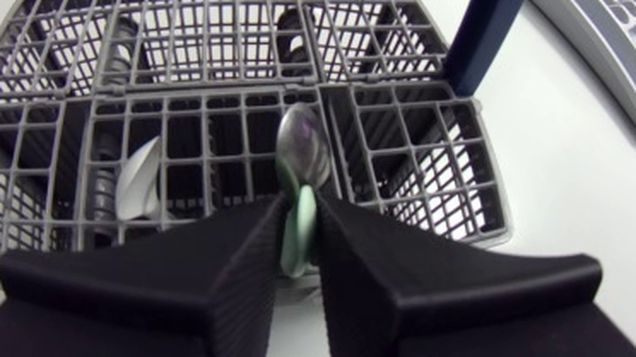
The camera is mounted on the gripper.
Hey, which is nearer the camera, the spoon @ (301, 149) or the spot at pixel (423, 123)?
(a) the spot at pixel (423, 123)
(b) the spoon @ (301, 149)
b
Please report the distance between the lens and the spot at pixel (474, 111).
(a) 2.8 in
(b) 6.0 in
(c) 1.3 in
b
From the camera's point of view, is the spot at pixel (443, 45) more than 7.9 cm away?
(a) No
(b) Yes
b
